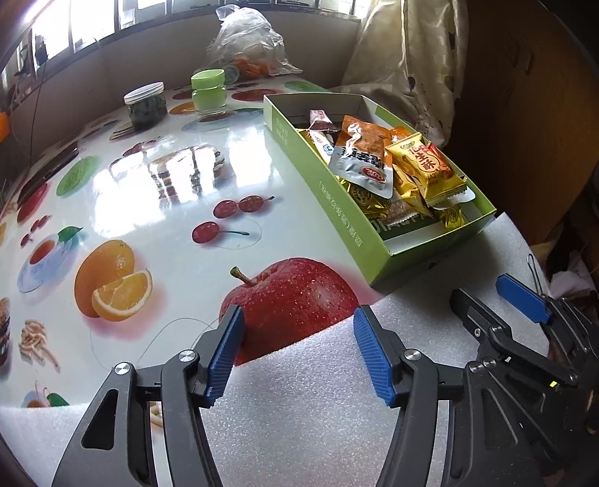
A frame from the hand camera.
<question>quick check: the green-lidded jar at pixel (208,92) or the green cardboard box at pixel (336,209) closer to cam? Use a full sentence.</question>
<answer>When the green-lidded jar at pixel (208,92) and the green cardboard box at pixel (336,209) are compared by distance to the camera, the closer is the green cardboard box.</answer>
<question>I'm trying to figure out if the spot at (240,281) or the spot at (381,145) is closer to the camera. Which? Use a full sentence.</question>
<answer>Measured from the camera, the closer of the spot at (240,281) and the spot at (381,145) is the spot at (240,281).</answer>
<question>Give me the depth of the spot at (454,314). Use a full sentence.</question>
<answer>The estimated depth of the spot at (454,314) from the camera is 12.5 cm.</answer>
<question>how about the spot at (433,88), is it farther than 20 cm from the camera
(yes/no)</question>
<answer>Yes</answer>
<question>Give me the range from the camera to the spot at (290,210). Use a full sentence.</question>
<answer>The spot at (290,210) lies at roughly 17.5 cm from the camera.</answer>
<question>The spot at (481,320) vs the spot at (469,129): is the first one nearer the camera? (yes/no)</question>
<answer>Yes</answer>
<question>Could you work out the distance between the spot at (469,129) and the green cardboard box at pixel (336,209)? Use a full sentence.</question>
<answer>The direct distance between the spot at (469,129) and the green cardboard box at pixel (336,209) works out to 81.0 cm.</answer>
